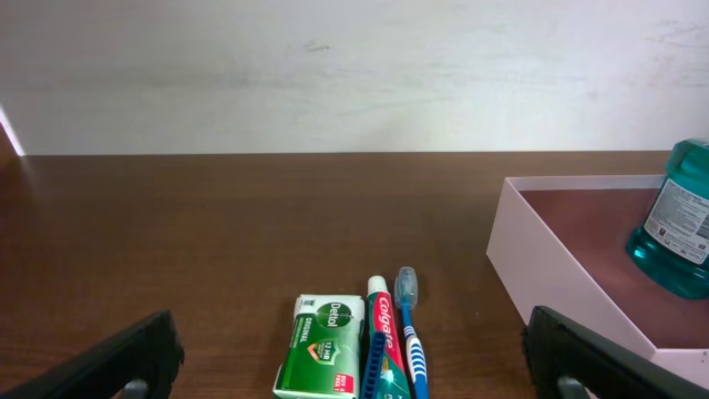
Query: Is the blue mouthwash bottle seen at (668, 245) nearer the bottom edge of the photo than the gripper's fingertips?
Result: no
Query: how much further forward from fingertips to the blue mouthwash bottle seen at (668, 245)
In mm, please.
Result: 207 millimetres
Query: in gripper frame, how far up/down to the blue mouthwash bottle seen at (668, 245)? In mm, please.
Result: down: 110 millimetres
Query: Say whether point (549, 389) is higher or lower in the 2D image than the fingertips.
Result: lower
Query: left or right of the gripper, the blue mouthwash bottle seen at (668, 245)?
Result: right
